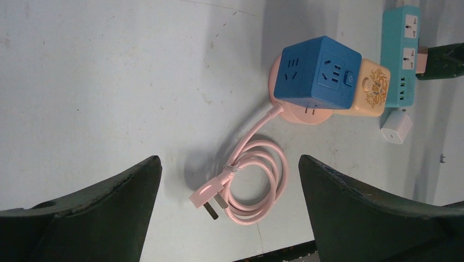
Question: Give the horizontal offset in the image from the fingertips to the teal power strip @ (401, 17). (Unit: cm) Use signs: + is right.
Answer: +26.4

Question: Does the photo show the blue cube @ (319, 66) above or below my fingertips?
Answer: above

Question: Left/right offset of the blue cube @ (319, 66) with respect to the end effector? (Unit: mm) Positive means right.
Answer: +82

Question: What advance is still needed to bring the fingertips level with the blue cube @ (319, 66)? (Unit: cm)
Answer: 10.2

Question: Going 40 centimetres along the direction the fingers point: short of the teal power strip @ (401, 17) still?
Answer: nope

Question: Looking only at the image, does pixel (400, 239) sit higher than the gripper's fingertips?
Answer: nope

